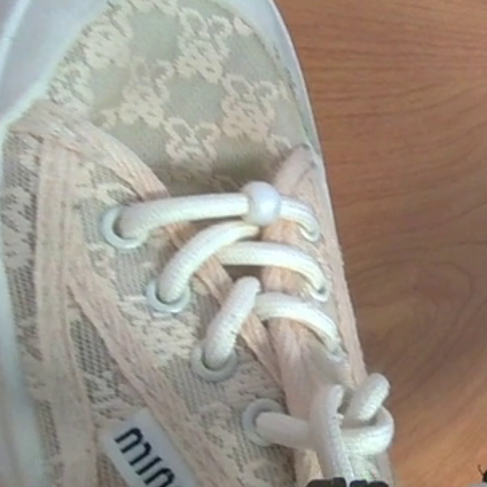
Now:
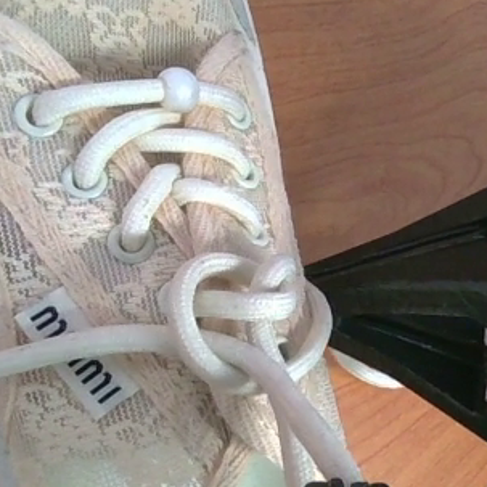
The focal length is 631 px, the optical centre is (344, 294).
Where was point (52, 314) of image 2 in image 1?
[136, 436]
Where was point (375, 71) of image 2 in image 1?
[407, 179]
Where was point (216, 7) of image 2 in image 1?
[287, 122]
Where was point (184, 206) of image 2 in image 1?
[265, 321]
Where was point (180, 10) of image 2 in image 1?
[253, 124]
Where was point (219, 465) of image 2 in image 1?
out of view
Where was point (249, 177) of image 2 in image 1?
[321, 290]
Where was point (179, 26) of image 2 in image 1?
[250, 139]
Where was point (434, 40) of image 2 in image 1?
[459, 151]
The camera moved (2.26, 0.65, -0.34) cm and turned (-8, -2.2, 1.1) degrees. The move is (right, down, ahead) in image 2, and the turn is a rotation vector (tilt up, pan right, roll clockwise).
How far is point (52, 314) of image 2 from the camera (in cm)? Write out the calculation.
Same point in image 1: (136, 436)
Lens distortion: small
With the camera's turn undone = (136, 436) rotated by (8, 2.2, -1.1) degrees = (169, 348)
Disparity in x = 169 - 52 = 117 px
Pixels from centre = 169 - 344 = -175 px
Depth = (focal length * move right - pixels from centre * move ahead) / disparity = (631 * 2.26 - (-175) * (-0.34)) / 117 = (1426.06 - 59.5) / 117 = 1366.56 / 117 = 11.7 cm
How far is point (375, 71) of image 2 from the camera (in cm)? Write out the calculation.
Same point in image 1: (407, 179)
Lens distortion: small
With the camera's turn undone = (407, 179) rotated by (8, 2.2, -1.1) degrees = (431, 83)
Disparity in x = 431 - 375 = 56 px
Pixels from centre = 431 - 344 = 87 px
Depth = (focal length * move right - pixels from centre * move ahead) / disparity = (631 * 2.26 - 87 * (-0.34)) / 56 = (1426.06 - (-29.58)) / 56 = 1455.64 / 56 = 26.0 cm
